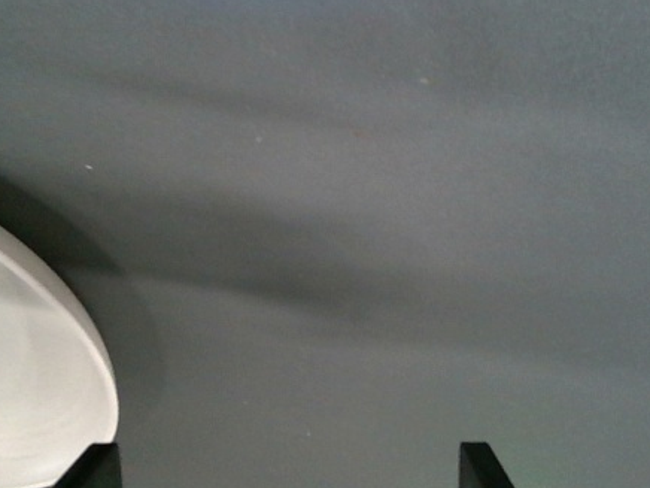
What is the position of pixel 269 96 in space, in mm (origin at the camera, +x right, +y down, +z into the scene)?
(-16, -42, 167)

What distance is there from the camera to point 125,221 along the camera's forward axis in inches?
7.82

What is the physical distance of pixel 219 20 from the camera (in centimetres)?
15.4

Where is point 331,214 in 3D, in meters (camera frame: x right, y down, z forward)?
(0.002, -0.010, 0.192)

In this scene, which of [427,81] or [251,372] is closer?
[427,81]

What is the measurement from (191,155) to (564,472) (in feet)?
0.772

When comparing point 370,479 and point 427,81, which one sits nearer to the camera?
point 427,81

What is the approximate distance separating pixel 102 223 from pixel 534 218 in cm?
14.6

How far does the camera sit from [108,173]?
18.6 cm

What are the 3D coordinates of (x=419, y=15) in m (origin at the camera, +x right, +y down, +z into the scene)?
(0.025, -0.059, 0.151)

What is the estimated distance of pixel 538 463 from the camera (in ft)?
0.913

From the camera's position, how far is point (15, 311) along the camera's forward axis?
0.222 m

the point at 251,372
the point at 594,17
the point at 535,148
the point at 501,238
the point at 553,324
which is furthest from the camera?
the point at 251,372

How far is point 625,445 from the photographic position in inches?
10.46

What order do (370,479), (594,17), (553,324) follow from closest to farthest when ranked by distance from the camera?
(594,17)
(553,324)
(370,479)

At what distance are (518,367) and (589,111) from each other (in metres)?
0.112

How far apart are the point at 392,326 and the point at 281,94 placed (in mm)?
102

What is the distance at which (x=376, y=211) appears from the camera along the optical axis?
0.625ft

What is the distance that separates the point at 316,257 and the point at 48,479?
0.569 feet

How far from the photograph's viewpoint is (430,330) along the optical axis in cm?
22.5

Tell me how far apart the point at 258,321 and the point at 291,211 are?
56 mm

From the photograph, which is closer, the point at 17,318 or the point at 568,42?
the point at 568,42

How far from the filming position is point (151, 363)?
0.246m
